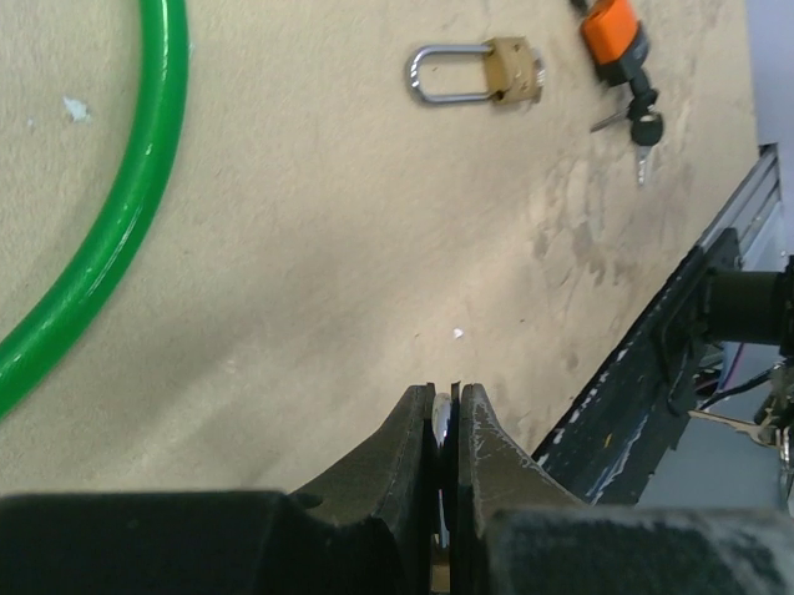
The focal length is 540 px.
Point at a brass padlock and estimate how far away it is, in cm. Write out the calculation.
Pixel: (515, 71)
Edges: (476, 45), (476, 101)
Size in the image = 101 − 45 = 56 px
Real size ≈ 2.6 cm
Distance from the camera = focal length × real size / size in the image = 540 × 2.6 / 56 = 25.1 cm
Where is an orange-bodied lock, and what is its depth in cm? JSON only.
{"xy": [607, 30], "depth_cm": 31.4}
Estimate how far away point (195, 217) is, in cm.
16.5
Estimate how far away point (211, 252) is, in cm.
16.9
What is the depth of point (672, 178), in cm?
44.0
